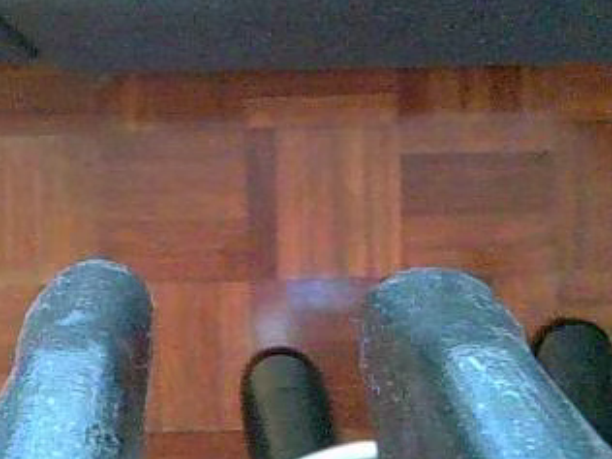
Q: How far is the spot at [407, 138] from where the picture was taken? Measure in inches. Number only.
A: 26.7
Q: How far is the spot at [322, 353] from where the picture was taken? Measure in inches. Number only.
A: 26.6
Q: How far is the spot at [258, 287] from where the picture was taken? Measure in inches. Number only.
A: 26.3
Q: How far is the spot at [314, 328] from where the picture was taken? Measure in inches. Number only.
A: 26.6
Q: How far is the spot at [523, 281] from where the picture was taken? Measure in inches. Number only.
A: 27.2
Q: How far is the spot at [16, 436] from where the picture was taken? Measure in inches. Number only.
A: 2.3
